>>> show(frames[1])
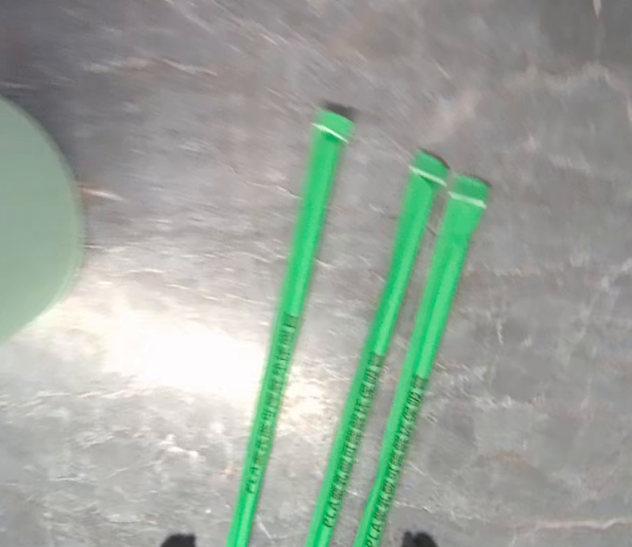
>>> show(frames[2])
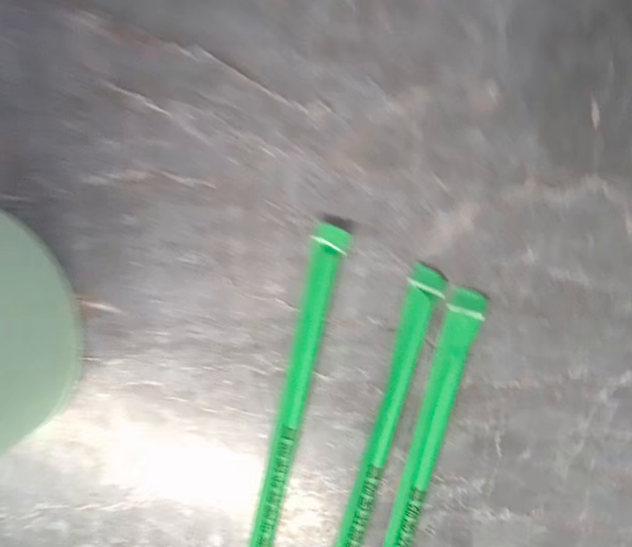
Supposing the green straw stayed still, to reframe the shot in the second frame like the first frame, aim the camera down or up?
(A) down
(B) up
(A) down
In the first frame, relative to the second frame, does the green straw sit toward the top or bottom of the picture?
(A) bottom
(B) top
(B) top
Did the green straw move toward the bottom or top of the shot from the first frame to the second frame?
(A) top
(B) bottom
(B) bottom
